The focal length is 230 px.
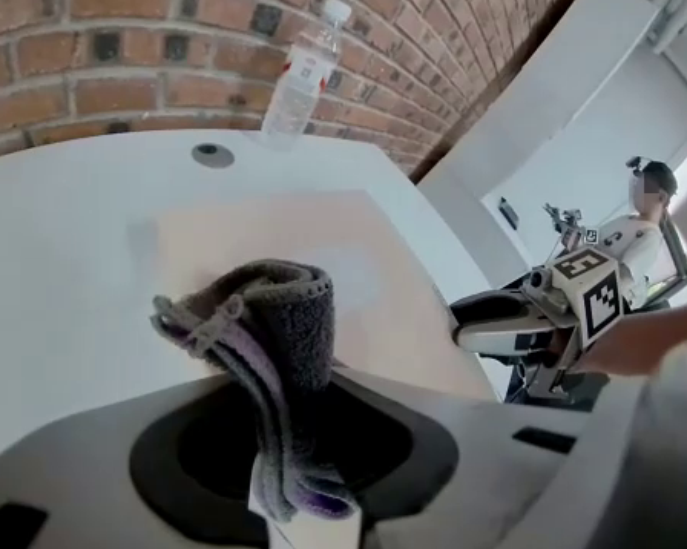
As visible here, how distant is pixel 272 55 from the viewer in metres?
0.249

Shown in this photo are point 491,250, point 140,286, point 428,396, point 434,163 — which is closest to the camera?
point 428,396

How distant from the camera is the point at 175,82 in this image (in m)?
0.191

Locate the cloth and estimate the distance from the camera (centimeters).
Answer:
(267, 341), 7.3 centimeters

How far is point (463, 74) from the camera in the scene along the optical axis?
58.4 centimetres

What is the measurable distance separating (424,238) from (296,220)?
1.052 feet

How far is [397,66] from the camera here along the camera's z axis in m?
0.419

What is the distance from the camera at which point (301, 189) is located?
31.8 centimetres

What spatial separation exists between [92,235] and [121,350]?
4.44 inches

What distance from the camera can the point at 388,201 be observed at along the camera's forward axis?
1.469 feet

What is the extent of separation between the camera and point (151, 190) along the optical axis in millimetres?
181

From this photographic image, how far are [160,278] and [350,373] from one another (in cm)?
17.2

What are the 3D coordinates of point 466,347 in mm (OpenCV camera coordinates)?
(127, 74, 229)

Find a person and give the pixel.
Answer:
[640,216]

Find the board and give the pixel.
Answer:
[308,247]

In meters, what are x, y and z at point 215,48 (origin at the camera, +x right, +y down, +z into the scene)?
(-0.148, -0.295, 0.188)

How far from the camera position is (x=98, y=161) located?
0.152 m

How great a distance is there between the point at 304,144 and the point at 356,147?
0.169 m

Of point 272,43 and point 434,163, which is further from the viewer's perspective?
point 434,163

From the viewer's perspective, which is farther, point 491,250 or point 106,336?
point 491,250
